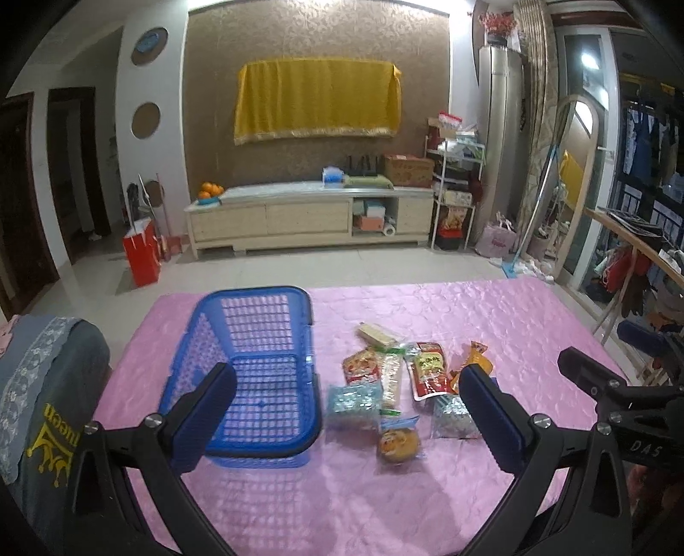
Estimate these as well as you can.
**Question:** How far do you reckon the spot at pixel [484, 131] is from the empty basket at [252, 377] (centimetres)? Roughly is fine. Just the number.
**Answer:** 202

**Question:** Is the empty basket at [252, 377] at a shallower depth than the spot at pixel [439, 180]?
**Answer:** yes

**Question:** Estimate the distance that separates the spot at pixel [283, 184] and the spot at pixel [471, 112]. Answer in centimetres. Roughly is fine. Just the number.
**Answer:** 158

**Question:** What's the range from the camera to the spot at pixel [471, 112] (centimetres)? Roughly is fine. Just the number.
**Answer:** 154

